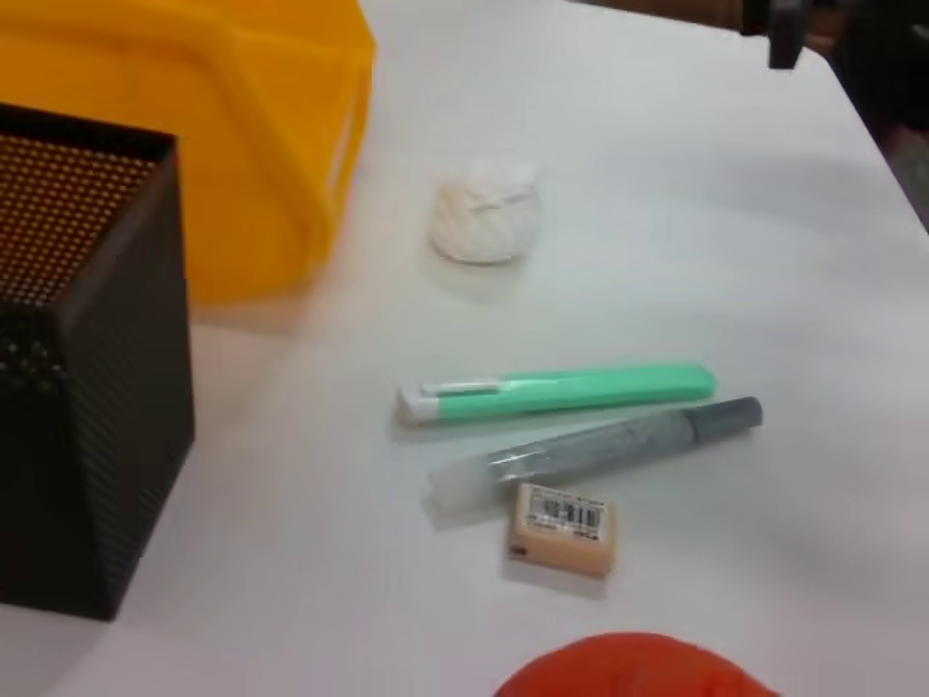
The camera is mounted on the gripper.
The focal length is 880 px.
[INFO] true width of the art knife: 0.6 in
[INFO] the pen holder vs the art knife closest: The pen holder
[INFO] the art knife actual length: 4.8 in
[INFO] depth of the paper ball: 16.5 in
